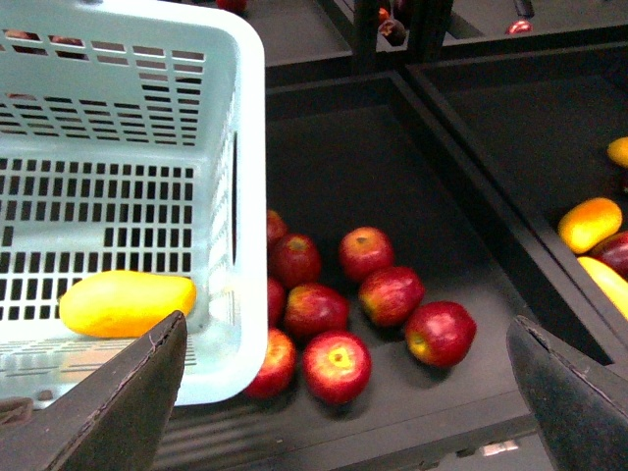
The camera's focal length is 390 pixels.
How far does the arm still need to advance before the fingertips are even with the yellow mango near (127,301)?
Roughly 20 centimeters.

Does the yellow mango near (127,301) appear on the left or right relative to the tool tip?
That's left.

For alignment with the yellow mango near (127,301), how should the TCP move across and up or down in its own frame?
The gripper should go 18 centimeters to the left and 15 centimeters down.

